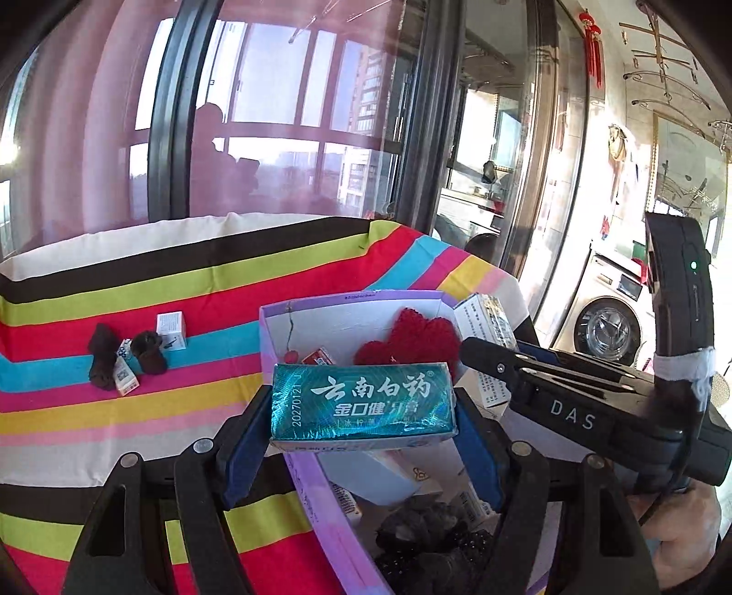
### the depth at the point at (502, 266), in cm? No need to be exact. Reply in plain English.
Looking through the camera, the point at (502, 266) is about 107 cm away.

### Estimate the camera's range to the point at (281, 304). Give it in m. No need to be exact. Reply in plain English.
The point at (281, 304) has a depth from the camera of 0.27 m.

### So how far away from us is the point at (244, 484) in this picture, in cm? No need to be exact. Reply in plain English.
From where the picture was taken, the point at (244, 484) is about 7 cm away.

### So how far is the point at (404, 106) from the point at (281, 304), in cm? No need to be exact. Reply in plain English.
The point at (281, 304) lies at a distance from the point at (404, 106) of about 60 cm.

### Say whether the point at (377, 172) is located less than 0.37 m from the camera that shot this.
no

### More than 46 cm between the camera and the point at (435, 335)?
no

